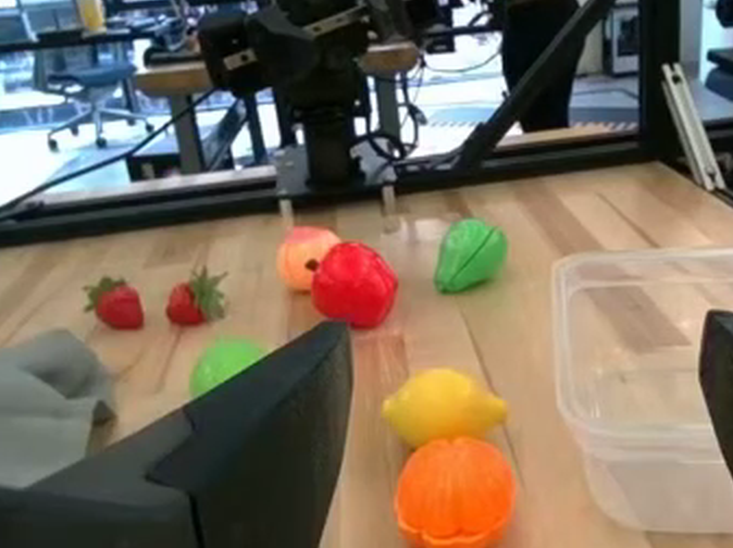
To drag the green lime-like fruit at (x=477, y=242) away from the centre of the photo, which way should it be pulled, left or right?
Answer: Right
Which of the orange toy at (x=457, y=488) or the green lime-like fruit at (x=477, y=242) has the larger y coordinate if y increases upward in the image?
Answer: The green lime-like fruit
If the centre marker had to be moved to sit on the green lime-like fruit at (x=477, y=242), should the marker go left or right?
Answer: Right
